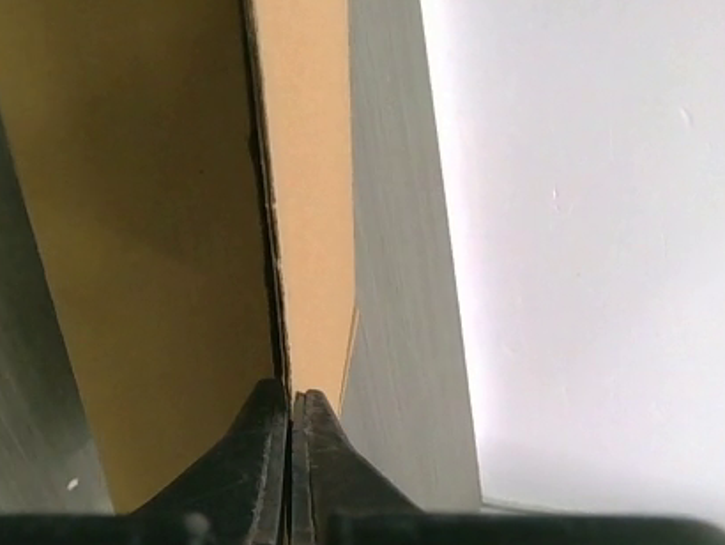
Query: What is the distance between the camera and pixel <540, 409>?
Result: 85.7 centimetres
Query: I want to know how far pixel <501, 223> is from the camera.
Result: 75.7 centimetres
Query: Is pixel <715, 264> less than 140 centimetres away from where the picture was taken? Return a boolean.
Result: True
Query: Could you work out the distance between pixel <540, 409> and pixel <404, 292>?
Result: 34.0 centimetres
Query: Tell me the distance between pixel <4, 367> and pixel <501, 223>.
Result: 59.6 centimetres
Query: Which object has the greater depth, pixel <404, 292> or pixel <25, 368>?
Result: Pixel <404, 292>
